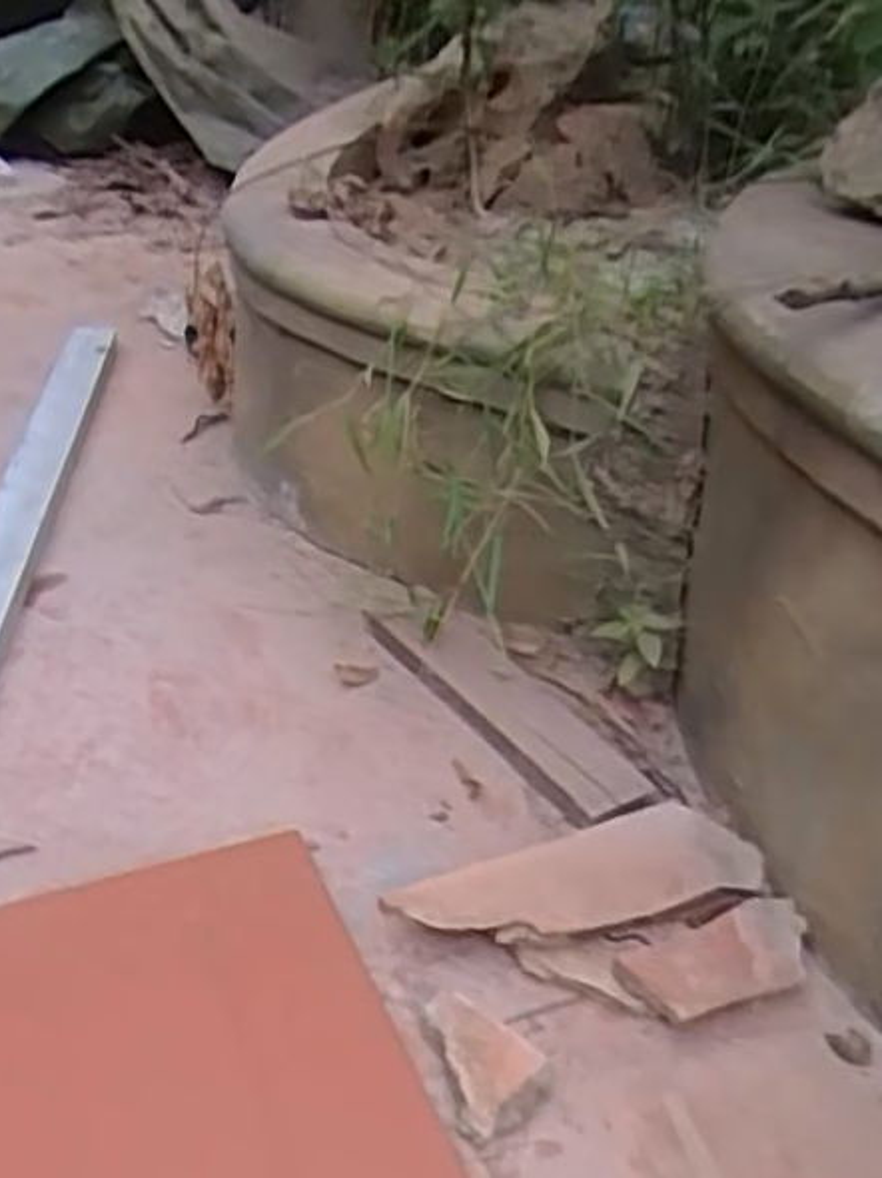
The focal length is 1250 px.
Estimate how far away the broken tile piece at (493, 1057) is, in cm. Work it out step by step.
Endpoints: (446, 991), (497, 1136)
Real span ≈ 7.6 cm
Span in the image = √((497 − 446)² + (1136 − 991)²) = 154 px
Depth = focal length × real span ÷ span in the image = 1250 × 7.6 ÷ 154 = 61.7 cm
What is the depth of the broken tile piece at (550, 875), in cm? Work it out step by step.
Endpoints: (414, 921), (742, 838)
Real span ≈ 18.8 cm
Span in the image = √((742 − 414)² + (921 − 838)²) = 338 px
Depth = focal length × real span ÷ span in the image = 1250 × 18.8 ÷ 338 = 69.5 cm
